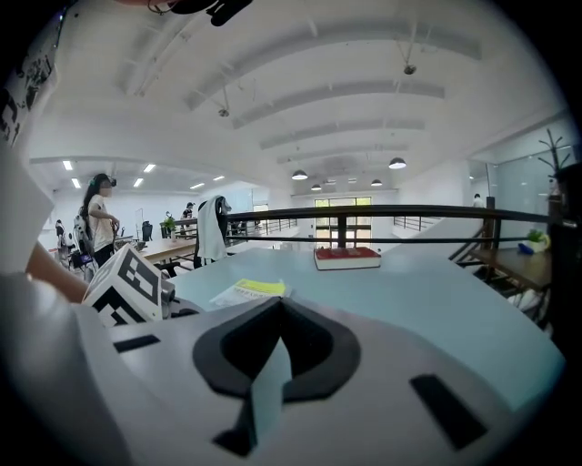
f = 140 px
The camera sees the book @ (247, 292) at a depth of 38.1 centimeters.
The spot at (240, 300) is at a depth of 33.3 centimeters.
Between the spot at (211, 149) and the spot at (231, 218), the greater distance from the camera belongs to the spot at (211, 149).
